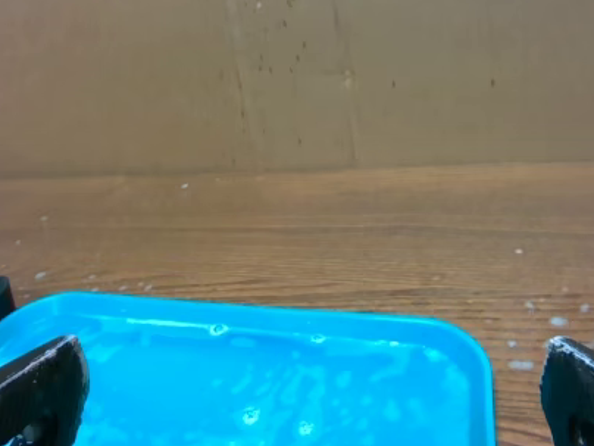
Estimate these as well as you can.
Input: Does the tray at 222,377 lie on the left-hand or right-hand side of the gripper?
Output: left
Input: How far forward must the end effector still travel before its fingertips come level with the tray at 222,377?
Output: about 7.1 in
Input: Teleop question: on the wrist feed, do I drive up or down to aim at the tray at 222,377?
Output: down
